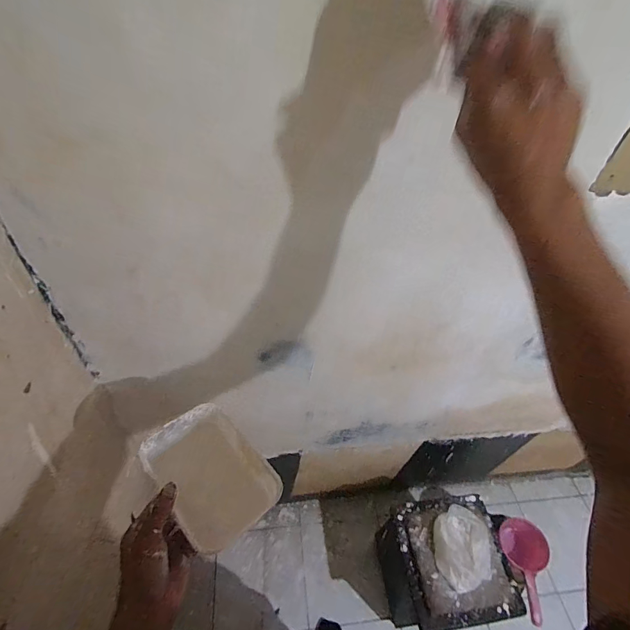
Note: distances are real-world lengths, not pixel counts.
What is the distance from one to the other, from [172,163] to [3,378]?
312 mm

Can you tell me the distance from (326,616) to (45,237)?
4.276 ft

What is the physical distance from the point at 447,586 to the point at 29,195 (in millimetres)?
1162

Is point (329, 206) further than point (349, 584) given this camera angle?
No

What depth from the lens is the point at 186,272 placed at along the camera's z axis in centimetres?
51.6

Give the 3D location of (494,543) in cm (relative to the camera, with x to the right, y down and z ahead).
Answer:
(49.6, 62.9, 101.8)

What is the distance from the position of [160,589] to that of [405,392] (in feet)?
1.992

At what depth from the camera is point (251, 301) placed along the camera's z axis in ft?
1.845

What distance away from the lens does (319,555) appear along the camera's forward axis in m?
1.261

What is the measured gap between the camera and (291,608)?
116.2cm

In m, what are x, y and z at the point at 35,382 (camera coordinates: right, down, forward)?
(-0.366, 0.089, 0.484)

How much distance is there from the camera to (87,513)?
24.40 inches

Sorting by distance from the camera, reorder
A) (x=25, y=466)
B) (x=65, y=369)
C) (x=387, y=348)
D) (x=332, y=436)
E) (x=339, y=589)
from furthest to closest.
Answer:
(x=339, y=589)
(x=332, y=436)
(x=387, y=348)
(x=65, y=369)
(x=25, y=466)

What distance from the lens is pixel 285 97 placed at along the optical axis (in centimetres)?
37.1

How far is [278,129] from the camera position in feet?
1.288

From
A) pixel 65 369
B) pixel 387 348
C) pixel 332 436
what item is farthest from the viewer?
pixel 332 436

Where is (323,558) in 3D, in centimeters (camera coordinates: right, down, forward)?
(3.0, 83.0, 126.0)

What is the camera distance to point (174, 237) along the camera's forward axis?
0.470 m

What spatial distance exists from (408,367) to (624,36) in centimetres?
57.2

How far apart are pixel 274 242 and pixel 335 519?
120.6 centimetres

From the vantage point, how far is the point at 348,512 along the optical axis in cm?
134.9

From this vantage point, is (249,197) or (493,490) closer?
(249,197)

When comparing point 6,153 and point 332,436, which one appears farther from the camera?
point 332,436
